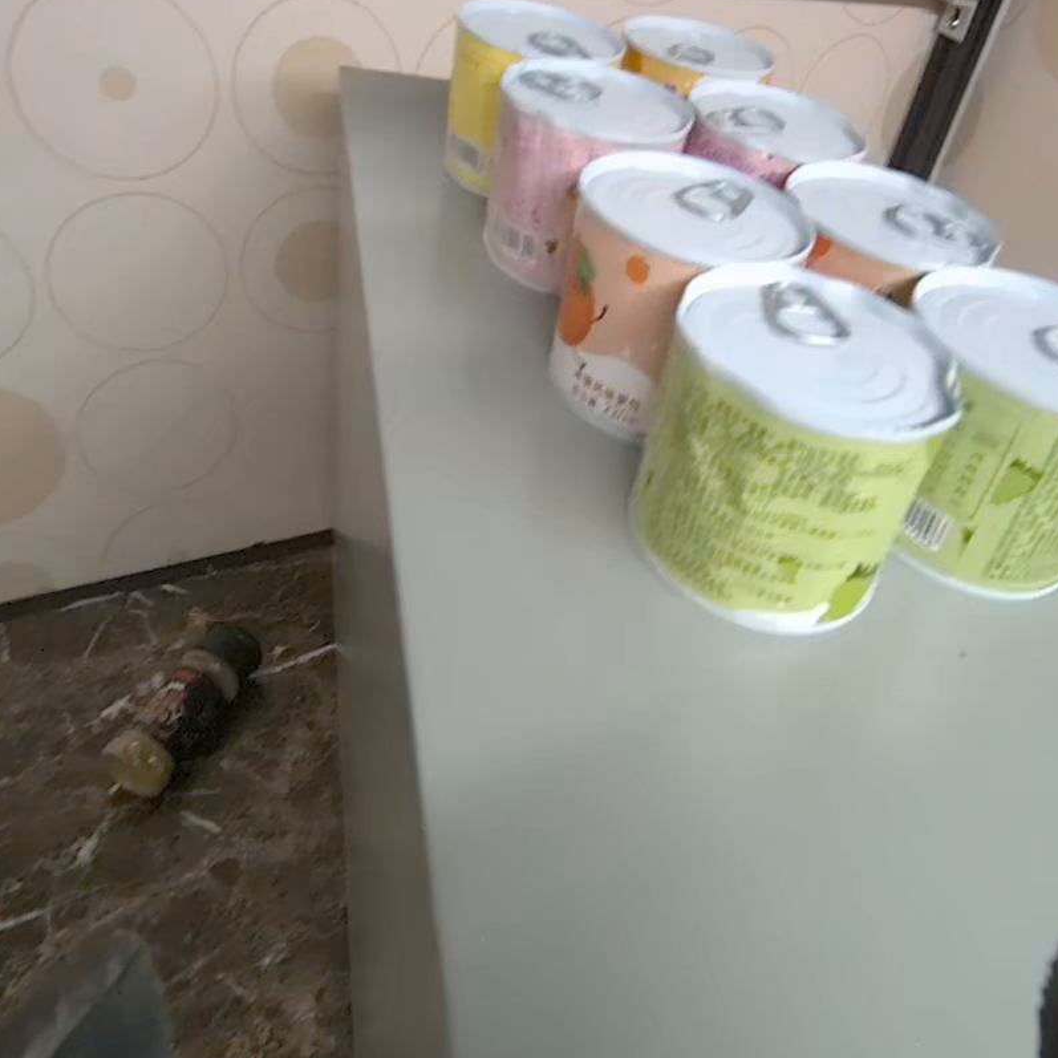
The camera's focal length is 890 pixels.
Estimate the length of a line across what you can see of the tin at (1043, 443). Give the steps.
Physical size ≈ 9.3 cm
Opposite edges: (1036, 595), (1051, 282)
Apparent size = √((1051 − 1036)² + (595 − 282)²) = 313 px
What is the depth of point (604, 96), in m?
0.35
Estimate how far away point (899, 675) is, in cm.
23.4
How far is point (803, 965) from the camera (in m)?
0.17
